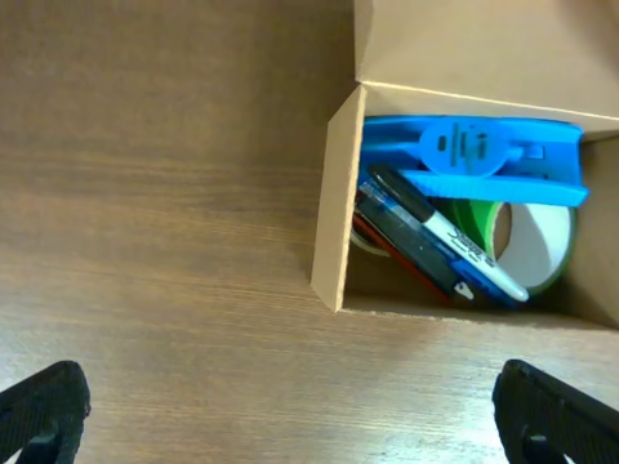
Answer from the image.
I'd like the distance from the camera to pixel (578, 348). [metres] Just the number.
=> 0.370
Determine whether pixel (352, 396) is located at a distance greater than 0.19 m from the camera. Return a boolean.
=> True
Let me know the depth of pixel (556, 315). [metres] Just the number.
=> 0.307
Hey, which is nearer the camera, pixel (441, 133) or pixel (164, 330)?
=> pixel (441, 133)
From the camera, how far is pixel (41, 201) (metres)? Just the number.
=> 0.316
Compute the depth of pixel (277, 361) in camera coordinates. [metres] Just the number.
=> 0.340
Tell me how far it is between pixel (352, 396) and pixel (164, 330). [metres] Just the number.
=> 0.163
